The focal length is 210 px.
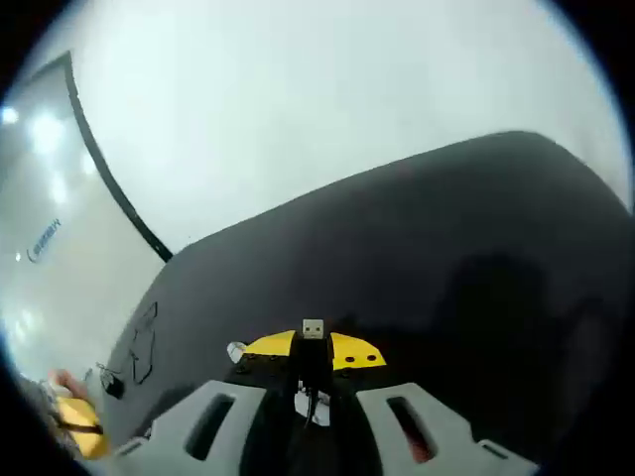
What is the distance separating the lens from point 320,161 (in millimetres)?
352

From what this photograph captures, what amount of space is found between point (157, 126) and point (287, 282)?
20.92 inches

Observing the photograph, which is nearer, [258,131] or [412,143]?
[412,143]

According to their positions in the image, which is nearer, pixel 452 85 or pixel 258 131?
pixel 452 85

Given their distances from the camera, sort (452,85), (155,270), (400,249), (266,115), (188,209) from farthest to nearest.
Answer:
(155,270) → (188,209) → (266,115) → (452,85) → (400,249)

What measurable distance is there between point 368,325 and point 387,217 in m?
0.119

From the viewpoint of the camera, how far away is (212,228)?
56.8 centimetres

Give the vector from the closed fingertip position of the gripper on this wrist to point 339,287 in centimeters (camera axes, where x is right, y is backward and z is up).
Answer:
(0.8, -4.4, 1.3)

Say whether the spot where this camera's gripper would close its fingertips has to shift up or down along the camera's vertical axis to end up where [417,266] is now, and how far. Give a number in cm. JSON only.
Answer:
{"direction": "up", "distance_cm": 3.3}

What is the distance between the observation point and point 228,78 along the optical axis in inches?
10.76

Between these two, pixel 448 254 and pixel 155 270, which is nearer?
pixel 448 254

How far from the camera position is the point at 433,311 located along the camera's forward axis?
11.0 cm

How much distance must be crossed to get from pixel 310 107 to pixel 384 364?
13.50 inches

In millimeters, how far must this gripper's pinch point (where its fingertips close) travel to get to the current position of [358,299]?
32

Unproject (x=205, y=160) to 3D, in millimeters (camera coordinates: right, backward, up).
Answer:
(-254, -409, 177)

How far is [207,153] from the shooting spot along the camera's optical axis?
15.57 inches

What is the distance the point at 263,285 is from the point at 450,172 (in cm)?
26.2

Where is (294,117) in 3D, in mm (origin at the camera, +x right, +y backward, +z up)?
(-37, -308, 200)

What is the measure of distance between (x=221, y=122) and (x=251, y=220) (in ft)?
0.751

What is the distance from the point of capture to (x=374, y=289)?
0.493ft

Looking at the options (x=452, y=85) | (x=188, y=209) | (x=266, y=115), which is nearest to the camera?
(x=452, y=85)

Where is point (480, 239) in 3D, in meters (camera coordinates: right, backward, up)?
(0.125, -0.124, -0.002)

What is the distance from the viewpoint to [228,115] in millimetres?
326

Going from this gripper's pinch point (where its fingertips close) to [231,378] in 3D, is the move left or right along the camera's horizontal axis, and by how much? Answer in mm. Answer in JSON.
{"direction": "left", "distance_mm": 42}

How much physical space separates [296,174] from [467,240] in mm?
318

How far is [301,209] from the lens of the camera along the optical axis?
1.134 feet

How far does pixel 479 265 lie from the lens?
0.363 feet
